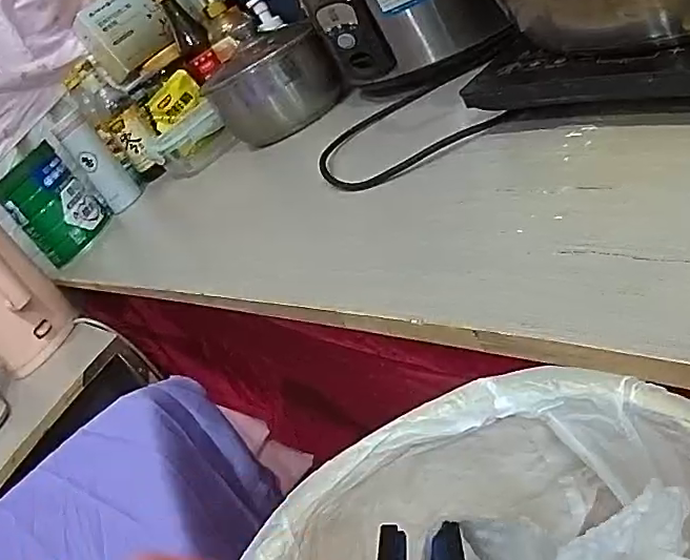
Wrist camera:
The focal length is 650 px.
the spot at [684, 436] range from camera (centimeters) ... 23.7
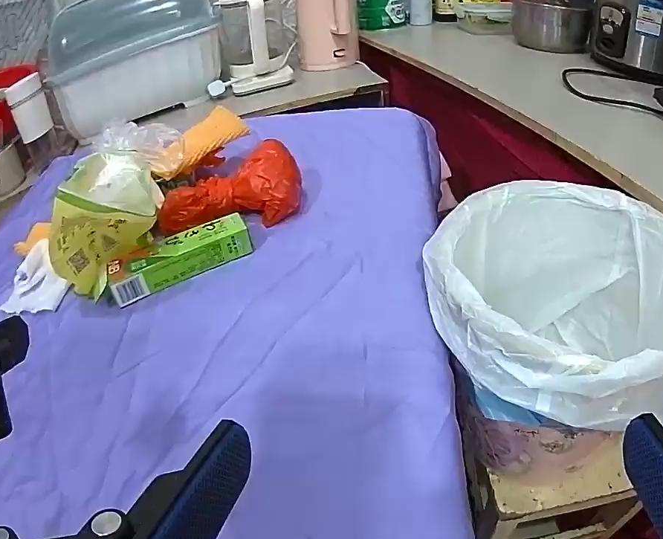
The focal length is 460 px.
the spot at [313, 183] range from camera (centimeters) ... 54.3
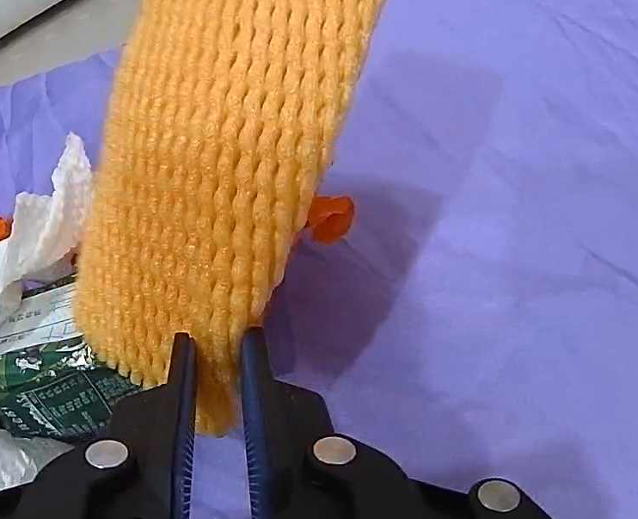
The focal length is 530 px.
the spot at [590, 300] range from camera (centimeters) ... 17.9
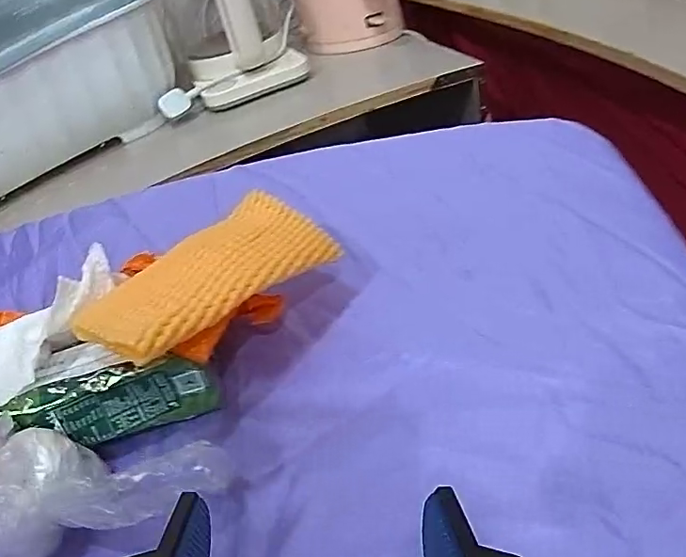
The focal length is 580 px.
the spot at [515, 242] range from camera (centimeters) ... 34.1
